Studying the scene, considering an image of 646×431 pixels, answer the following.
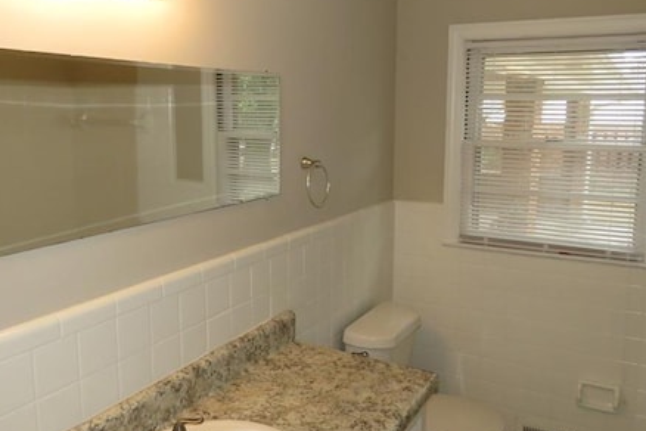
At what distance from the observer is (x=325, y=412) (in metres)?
1.65

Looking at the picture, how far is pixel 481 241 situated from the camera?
2.90 metres

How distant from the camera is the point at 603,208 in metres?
2.64

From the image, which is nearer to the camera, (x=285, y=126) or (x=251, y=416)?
(x=251, y=416)

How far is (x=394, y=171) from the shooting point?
9.86 ft

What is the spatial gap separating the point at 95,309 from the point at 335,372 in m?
0.80

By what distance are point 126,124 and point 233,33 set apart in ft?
1.43

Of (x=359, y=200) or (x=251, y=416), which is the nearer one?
(x=251, y=416)

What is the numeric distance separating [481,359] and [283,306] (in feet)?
4.26

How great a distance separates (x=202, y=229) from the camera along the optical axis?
1.73 metres

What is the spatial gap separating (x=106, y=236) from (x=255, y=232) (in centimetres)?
62

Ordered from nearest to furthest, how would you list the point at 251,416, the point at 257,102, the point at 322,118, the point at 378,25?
the point at 251,416, the point at 257,102, the point at 322,118, the point at 378,25

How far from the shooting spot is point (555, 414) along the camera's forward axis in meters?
2.83

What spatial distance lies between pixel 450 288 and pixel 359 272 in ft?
1.81

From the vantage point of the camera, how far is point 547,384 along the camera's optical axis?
2.83 meters

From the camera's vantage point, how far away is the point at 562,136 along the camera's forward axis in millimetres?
2647

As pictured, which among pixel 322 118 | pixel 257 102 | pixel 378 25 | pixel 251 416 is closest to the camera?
pixel 251 416

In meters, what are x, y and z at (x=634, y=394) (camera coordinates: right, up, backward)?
(1.36, -0.78, -2.65)

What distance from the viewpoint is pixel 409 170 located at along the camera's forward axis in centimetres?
298

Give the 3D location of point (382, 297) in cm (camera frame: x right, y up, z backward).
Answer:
(30, -41, -302)

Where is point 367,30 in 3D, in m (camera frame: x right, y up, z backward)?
(0.20, 0.81, -2.61)

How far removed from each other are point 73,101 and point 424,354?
2.24 m
